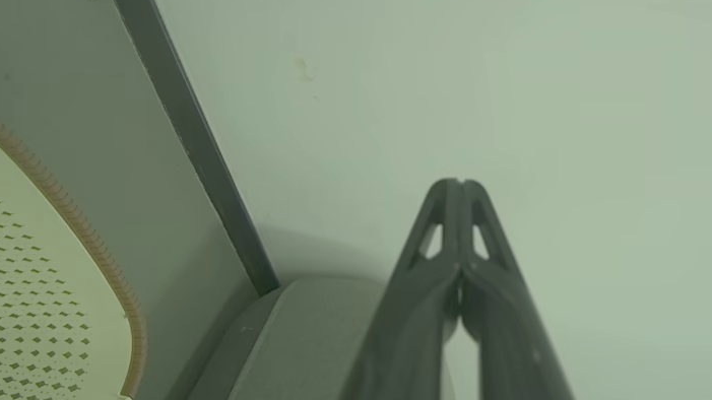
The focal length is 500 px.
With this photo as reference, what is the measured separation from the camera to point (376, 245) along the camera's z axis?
749mm

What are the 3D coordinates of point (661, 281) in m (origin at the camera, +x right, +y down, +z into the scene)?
(0.442, 0.122, 0.644)

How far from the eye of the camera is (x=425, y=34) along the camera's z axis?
549mm

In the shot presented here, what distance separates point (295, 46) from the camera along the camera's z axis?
23.63 inches

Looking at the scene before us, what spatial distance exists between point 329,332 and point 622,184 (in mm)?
467

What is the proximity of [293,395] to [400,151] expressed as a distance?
35.0cm

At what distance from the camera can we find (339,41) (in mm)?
582

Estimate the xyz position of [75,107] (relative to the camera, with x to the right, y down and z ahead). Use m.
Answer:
(-0.305, -0.103, 0.592)

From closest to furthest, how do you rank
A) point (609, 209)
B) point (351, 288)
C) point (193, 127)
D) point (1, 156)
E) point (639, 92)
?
1. point (1, 156)
2. point (639, 92)
3. point (609, 209)
4. point (193, 127)
5. point (351, 288)

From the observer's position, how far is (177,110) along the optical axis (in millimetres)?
695

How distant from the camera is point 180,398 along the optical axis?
735 mm

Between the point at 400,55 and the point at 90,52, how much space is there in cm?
35.4

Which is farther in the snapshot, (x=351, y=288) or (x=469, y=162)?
(x=351, y=288)

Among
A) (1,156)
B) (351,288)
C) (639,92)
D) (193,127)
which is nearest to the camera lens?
(1,156)

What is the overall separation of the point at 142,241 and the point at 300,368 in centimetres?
26.6

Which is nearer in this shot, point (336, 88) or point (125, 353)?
point (125, 353)

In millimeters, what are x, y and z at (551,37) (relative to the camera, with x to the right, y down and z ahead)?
(216, -182, 510)

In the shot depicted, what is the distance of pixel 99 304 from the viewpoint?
0.461 metres

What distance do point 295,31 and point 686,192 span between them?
52.7 centimetres

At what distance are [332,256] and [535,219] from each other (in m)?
0.317

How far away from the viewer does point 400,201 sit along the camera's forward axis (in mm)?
692

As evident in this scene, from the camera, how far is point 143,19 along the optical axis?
63.0 centimetres
